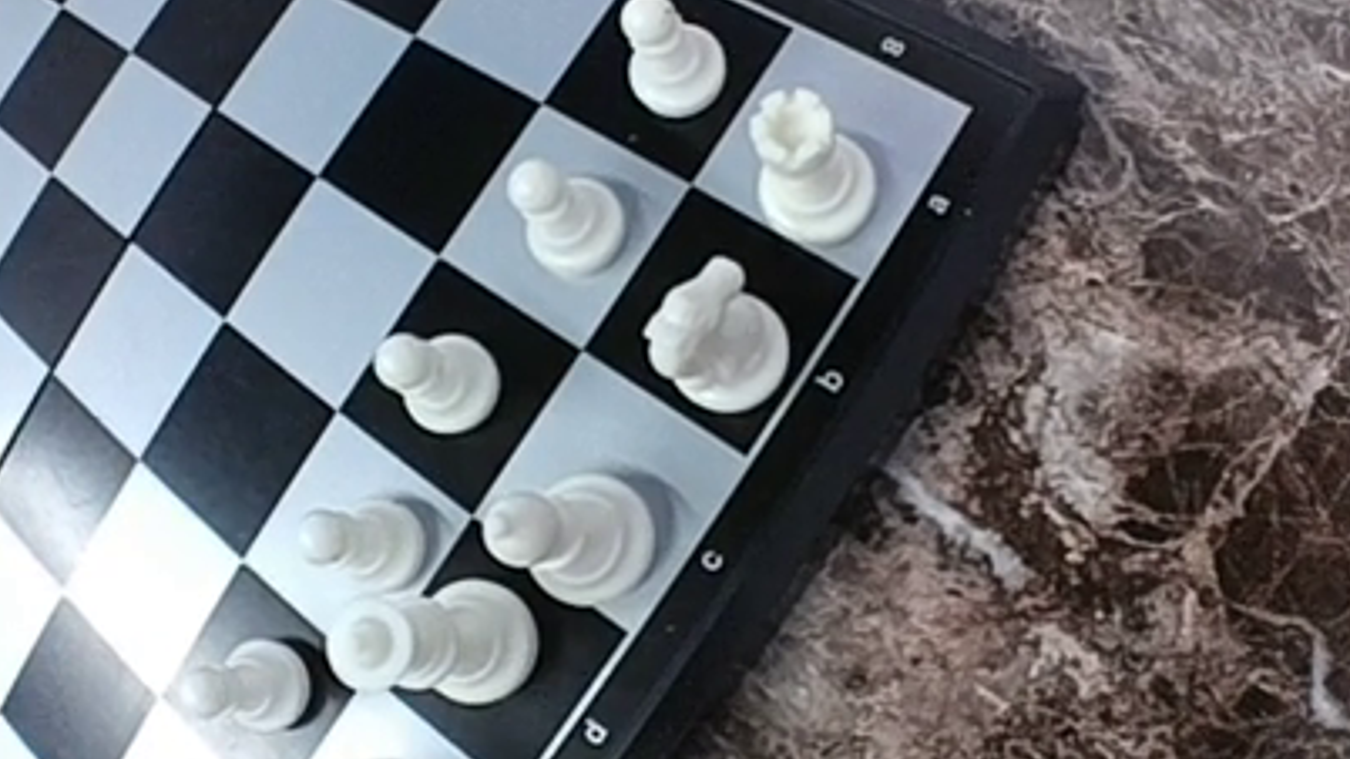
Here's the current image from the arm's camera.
> Which is closer to the camera if you compare the white chessmen at [720, 344] and the pawn at [572, 209]?
The white chessmen.
> Tell me how wide the pawn at [572, 209] is.
1.5 centimetres.
> Report the depth value at the board.
22.2 centimetres.
